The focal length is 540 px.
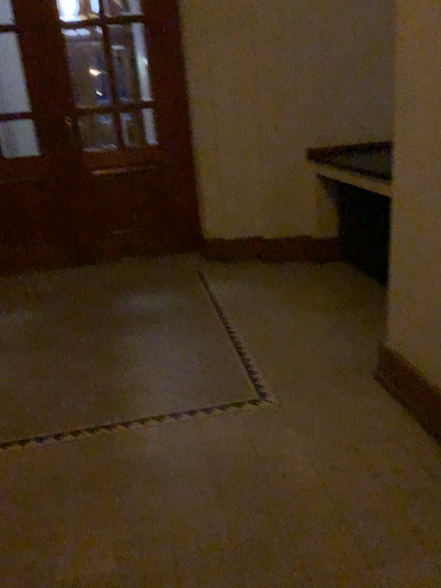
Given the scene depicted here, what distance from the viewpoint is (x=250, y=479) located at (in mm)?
2152

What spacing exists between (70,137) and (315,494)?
4011 mm

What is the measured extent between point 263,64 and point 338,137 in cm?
87

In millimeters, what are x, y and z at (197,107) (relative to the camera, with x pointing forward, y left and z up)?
(4725, 204, 1629)

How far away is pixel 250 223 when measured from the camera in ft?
16.1

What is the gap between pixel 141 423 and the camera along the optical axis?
2.60m

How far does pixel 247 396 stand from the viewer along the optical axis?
2770 millimetres

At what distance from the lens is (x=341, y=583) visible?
166cm

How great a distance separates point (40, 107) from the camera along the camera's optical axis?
188 inches

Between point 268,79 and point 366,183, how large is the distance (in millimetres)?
1277

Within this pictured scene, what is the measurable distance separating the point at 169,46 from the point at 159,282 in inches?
84.9

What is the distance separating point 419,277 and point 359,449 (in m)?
0.78

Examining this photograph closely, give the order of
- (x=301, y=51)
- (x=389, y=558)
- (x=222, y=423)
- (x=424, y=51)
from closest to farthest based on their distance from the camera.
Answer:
(x=389, y=558)
(x=424, y=51)
(x=222, y=423)
(x=301, y=51)

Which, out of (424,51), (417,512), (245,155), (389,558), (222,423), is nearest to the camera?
(389,558)

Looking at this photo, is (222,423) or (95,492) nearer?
(95,492)

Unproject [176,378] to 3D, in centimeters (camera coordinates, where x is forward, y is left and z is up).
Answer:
(301, 24, -47)

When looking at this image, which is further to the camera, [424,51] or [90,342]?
[90,342]

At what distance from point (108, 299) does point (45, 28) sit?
7.86 ft

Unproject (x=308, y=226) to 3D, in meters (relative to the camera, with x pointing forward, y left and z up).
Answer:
(4.74, -0.77, 0.59)

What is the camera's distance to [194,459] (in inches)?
91.0

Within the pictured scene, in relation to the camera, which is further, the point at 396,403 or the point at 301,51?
the point at 301,51

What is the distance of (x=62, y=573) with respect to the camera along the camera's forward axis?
1.79 m

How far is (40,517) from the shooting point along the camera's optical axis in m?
2.04
